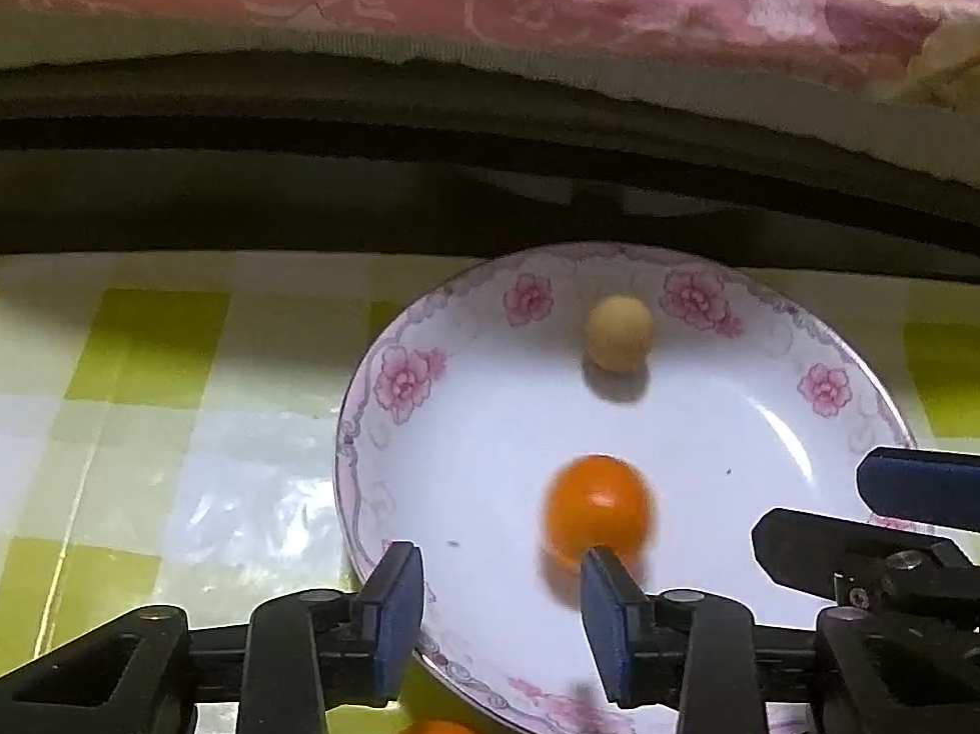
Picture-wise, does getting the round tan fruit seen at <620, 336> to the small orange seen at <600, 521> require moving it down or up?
down
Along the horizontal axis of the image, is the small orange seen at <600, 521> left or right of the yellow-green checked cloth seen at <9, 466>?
right
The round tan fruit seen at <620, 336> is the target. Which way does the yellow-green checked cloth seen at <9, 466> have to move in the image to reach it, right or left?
right
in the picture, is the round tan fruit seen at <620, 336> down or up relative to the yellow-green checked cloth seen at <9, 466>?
up
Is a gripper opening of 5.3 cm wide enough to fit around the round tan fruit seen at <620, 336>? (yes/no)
Yes
